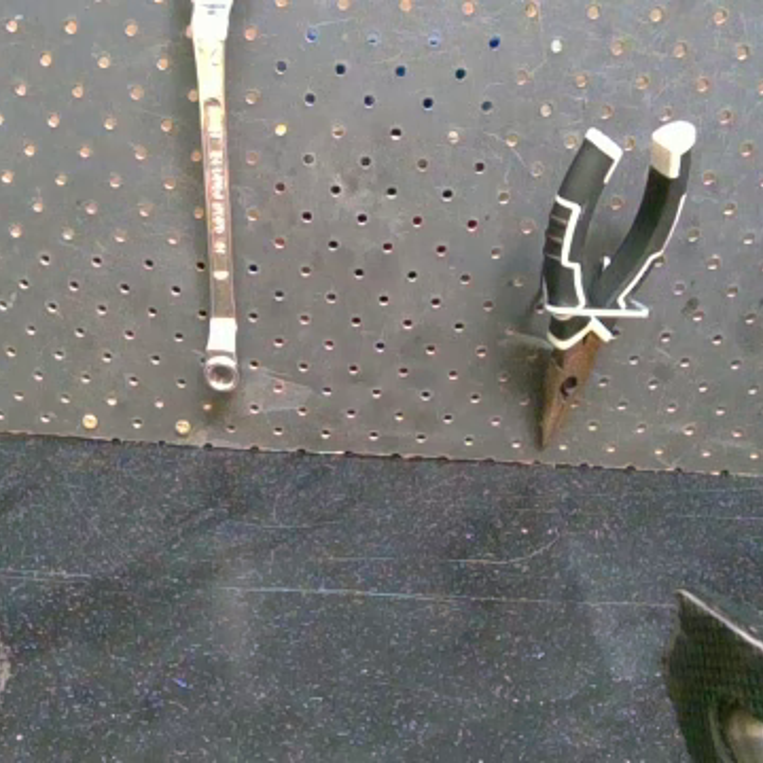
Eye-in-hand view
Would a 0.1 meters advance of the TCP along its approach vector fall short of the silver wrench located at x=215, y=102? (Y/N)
Y.
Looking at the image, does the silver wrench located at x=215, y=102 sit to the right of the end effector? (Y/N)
N.
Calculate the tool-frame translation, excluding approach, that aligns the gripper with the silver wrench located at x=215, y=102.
Left: 0.057 meters and up: 0.051 meters.
